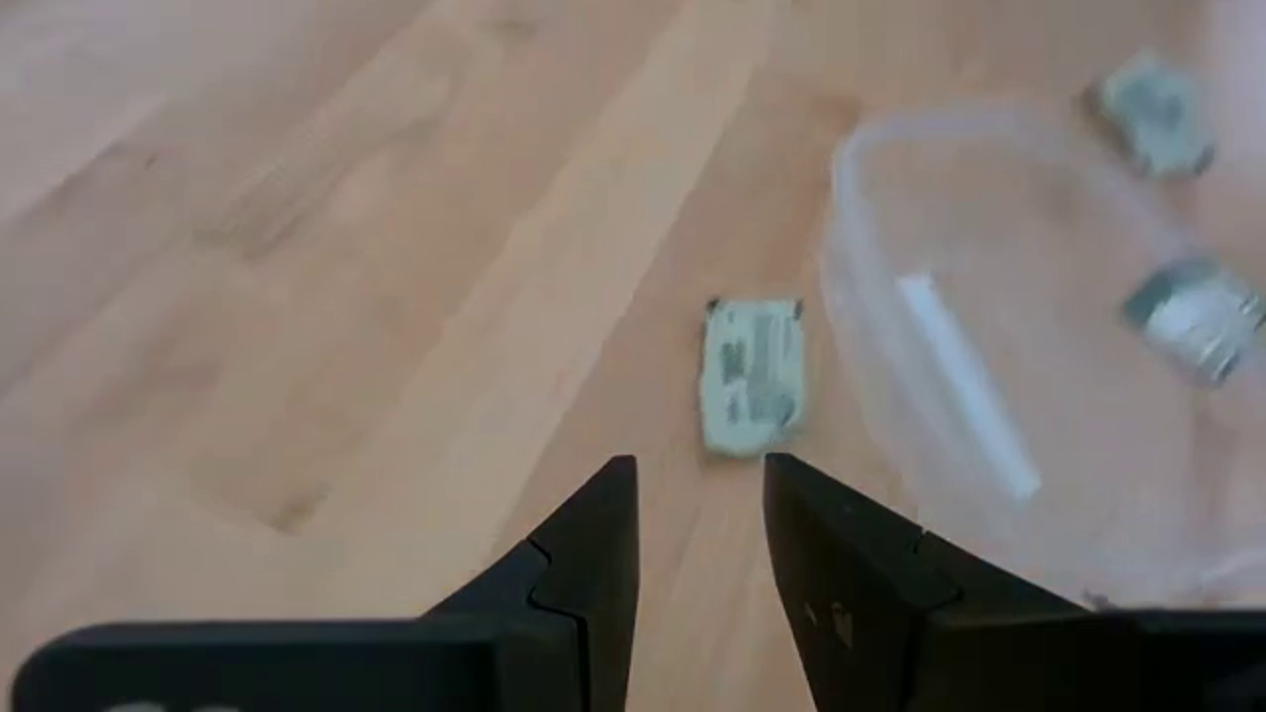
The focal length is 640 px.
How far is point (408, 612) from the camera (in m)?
0.16
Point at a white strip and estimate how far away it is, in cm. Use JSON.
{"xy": [968, 386], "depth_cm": 20.7}
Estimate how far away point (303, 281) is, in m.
0.20
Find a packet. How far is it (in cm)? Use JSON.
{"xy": [752, 376], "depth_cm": 20.2}
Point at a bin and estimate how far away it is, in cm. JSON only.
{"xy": [1029, 398], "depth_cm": 20.9}
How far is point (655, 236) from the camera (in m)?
0.23
